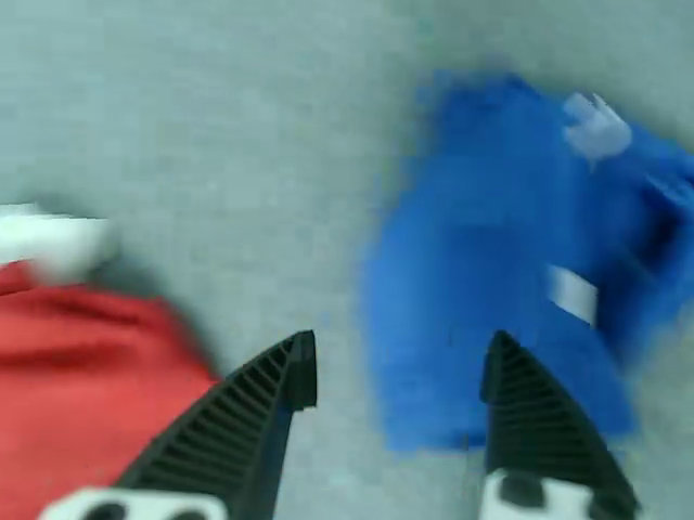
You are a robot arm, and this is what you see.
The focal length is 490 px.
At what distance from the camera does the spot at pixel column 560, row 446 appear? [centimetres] 8.8
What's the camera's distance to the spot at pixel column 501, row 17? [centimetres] 25.7
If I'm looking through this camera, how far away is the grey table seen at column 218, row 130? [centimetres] 27.6
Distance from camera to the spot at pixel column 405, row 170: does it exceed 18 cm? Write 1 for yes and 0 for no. 1
